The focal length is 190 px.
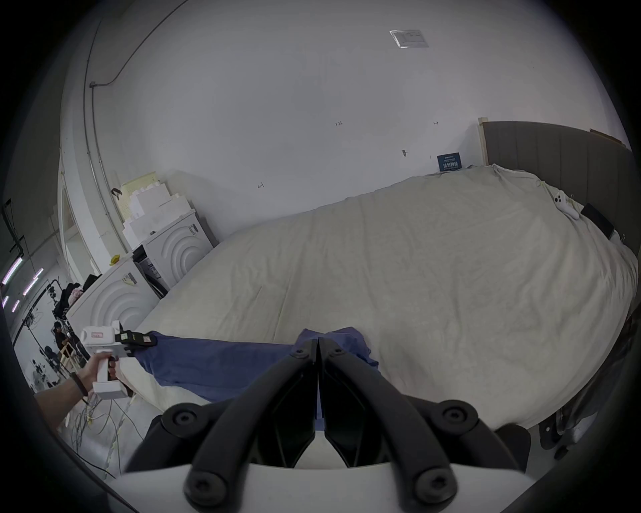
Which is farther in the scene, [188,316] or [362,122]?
[362,122]

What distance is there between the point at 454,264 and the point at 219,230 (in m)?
1.66

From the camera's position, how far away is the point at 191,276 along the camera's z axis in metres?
0.91

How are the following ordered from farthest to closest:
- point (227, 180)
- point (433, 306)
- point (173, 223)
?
point (227, 180), point (173, 223), point (433, 306)

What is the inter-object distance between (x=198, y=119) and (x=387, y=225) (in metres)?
1.55

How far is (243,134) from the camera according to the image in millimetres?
1068

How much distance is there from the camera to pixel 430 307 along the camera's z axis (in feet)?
1.01

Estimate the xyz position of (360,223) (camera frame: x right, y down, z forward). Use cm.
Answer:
(15.2, -13.0, 71.6)

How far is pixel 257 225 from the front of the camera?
1.32 meters

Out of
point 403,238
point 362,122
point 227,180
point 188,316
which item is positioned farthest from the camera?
point 227,180

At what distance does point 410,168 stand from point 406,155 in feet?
0.29

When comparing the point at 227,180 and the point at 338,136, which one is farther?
the point at 227,180

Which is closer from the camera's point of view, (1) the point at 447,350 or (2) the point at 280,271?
(1) the point at 447,350

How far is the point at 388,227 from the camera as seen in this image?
2.003 feet

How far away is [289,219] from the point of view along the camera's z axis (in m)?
1.14

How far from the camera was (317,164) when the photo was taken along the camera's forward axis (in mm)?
1135

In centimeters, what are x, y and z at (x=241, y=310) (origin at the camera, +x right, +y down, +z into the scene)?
(-22.6, 15.3, 50.1)

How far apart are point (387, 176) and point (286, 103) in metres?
0.81

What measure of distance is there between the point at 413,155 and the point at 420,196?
49.0cm

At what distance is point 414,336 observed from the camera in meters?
0.28

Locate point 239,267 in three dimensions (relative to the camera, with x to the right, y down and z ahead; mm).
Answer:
(-349, 46, 765)

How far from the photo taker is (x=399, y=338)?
0.936 ft

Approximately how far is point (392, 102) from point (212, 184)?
4.639 ft
